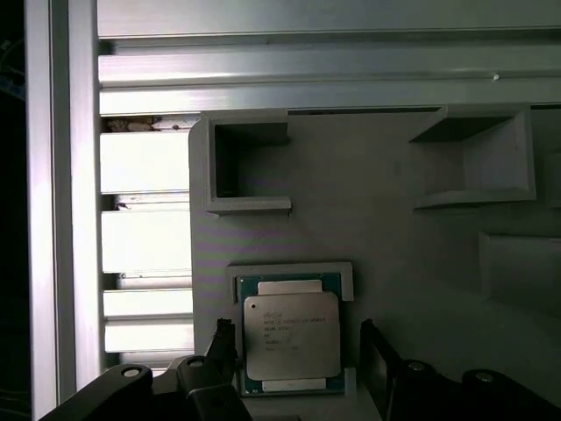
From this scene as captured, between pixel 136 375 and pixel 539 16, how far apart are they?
0.243 m

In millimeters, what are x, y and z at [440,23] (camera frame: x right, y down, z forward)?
(83, -100, 177)

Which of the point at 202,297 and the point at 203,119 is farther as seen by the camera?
the point at 202,297

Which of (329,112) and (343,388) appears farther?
(329,112)

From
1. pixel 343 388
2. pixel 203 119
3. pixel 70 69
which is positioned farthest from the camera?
pixel 70 69

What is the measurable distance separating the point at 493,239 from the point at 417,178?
45 mm

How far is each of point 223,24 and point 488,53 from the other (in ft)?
0.453

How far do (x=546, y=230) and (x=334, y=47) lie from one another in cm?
14.0

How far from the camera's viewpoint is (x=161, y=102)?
177 mm

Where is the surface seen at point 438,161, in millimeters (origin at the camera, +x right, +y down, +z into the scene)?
(79, -27, 170)

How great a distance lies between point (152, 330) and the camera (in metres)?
0.175

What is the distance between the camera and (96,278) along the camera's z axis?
6.89 inches

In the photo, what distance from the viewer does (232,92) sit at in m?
0.177

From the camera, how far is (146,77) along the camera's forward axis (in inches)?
6.98

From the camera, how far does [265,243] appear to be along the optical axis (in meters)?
0.168

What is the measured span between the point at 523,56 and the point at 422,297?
0.135m

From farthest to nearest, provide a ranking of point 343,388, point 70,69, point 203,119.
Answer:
point 70,69 > point 343,388 > point 203,119

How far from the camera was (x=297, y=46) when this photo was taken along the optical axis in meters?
0.178

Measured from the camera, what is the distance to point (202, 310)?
0.167 meters

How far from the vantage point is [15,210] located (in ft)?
0.594

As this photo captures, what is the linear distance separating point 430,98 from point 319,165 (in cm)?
6.8

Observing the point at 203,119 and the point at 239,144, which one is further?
the point at 239,144

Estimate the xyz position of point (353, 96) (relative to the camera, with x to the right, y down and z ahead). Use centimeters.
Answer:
(3.8, -6.1, 17.7)
